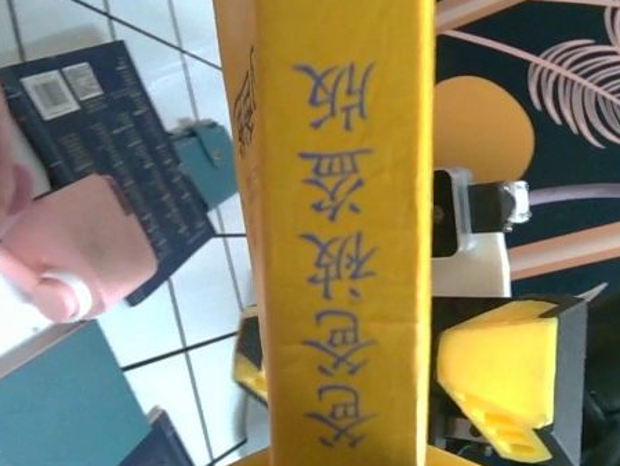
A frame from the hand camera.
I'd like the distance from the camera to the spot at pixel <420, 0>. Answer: 4.5 cm or so.
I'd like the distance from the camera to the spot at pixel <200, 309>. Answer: 50.6 cm or so.
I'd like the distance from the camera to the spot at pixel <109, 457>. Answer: 35.9 cm or so.
